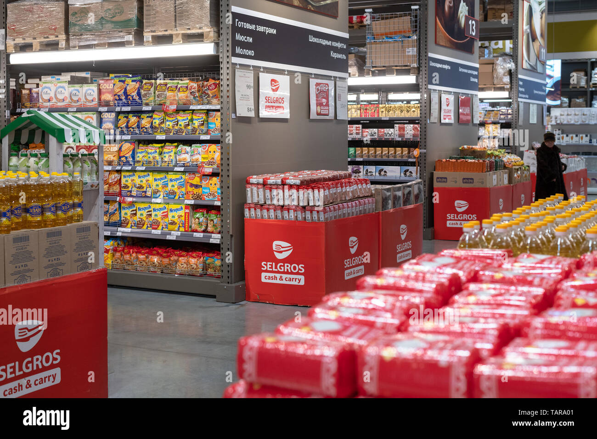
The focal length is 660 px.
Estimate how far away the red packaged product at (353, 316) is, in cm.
166.8
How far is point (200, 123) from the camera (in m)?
6.336
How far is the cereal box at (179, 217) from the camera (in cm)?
652.3
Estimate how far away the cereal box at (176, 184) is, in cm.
651.6
